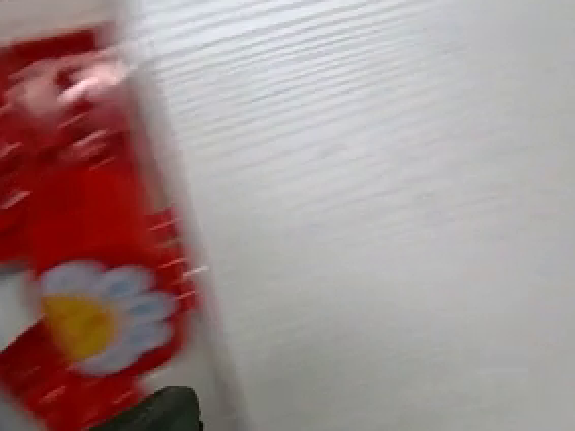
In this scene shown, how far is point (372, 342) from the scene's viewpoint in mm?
298

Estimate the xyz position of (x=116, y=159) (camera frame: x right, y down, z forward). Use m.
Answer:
(-0.052, -0.016, 0.262)

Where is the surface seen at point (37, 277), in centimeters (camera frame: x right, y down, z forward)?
(-7.3, 1.9, 25.1)

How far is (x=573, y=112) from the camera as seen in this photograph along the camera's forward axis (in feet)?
1.00

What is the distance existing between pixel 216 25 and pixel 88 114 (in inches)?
2.25

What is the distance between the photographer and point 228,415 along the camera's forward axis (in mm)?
293

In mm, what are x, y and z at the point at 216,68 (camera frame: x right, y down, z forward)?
(-23, -50, 293)

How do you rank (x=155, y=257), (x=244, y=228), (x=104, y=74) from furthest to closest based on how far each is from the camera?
1. (x=244, y=228)
2. (x=104, y=74)
3. (x=155, y=257)

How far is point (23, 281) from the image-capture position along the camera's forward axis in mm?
283

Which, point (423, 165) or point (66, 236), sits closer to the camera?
point (66, 236)

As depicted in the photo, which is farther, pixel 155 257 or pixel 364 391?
pixel 364 391

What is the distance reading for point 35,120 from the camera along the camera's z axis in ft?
0.87

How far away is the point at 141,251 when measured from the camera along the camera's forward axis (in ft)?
0.82

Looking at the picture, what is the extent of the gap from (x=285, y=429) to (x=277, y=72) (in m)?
0.13

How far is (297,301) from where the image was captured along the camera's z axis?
29.6 centimetres

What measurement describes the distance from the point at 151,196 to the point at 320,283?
73 mm

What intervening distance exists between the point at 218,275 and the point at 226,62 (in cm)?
7.5

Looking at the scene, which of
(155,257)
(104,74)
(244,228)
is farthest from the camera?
(244,228)

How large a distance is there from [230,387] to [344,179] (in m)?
0.09

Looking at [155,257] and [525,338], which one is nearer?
[155,257]

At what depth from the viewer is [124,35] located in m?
0.29

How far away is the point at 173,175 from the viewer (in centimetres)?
29.2

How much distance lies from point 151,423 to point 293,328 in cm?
17.0
